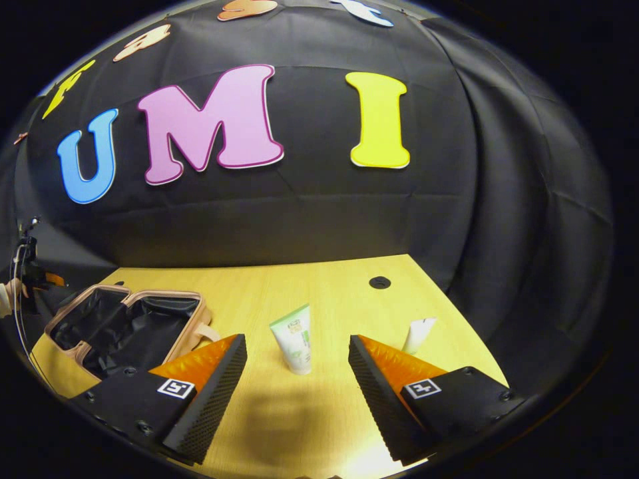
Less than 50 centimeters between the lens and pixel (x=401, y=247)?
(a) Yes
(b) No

b

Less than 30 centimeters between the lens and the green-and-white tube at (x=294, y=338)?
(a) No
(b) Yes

b

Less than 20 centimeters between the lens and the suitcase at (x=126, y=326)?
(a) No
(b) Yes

a

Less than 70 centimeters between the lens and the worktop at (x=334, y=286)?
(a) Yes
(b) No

a

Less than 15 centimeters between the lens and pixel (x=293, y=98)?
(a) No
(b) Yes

a

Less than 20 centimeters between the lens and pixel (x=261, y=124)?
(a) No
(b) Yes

a

